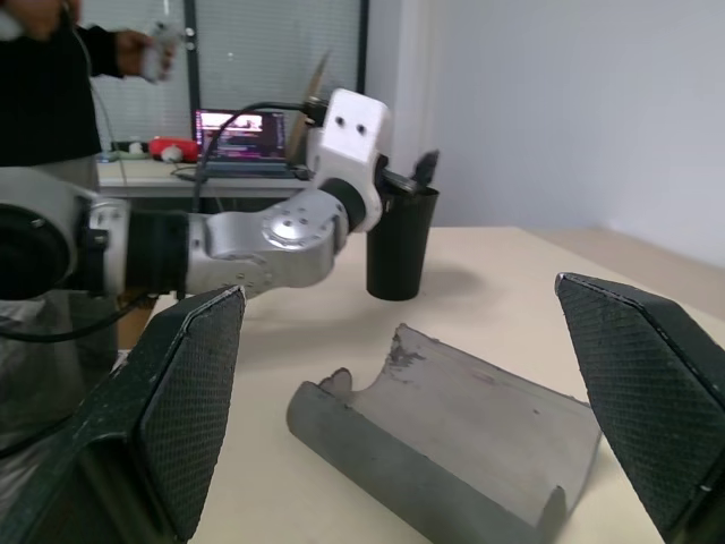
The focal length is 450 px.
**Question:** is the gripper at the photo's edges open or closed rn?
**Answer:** It's open, with the two jaws spread well apart.

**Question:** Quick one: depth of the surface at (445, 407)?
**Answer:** 31.5cm.

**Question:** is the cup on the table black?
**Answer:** Yes, it's black.

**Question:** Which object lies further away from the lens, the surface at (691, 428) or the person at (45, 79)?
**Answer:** The person at (45, 79).

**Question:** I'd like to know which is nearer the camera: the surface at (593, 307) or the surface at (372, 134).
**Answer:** The surface at (593, 307).

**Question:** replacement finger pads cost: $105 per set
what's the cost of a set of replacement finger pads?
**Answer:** $105 per set

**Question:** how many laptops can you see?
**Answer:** There's one laptop in view.

